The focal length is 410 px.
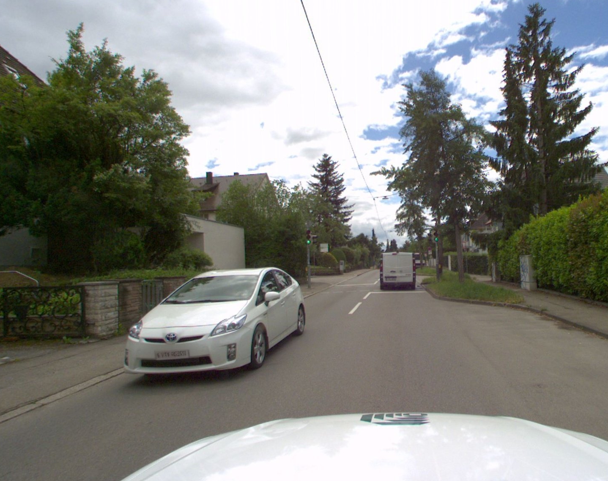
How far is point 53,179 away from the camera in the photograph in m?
14.9

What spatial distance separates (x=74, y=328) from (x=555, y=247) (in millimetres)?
13517

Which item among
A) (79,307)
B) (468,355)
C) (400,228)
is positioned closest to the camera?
(468,355)

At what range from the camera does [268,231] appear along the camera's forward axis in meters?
27.6

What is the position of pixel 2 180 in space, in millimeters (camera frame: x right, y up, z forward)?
(-8887, 1762, 14845)

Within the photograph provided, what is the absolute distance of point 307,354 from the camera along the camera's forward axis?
6.87 m

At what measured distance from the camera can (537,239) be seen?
1427cm

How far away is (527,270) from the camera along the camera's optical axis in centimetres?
1547

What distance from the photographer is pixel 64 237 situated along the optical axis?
1751 centimetres

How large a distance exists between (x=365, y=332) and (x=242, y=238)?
19.5m

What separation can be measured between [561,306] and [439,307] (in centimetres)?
353

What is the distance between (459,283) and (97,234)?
13.2 metres

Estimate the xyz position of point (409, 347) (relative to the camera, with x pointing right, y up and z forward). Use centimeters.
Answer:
(187, -184, 683)

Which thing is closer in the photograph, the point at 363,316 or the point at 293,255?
the point at 363,316

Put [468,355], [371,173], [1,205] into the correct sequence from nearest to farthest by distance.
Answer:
[468,355] → [1,205] → [371,173]

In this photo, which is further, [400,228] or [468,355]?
[400,228]

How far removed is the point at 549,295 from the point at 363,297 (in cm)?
728

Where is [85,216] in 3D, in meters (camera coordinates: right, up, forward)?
(-6.47, 0.69, 14.38)

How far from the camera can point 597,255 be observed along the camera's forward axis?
966cm

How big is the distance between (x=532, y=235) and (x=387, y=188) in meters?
12.4

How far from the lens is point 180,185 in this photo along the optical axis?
15976 millimetres

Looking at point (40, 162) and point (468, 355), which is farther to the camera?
point (40, 162)

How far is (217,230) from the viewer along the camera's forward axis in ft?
78.2
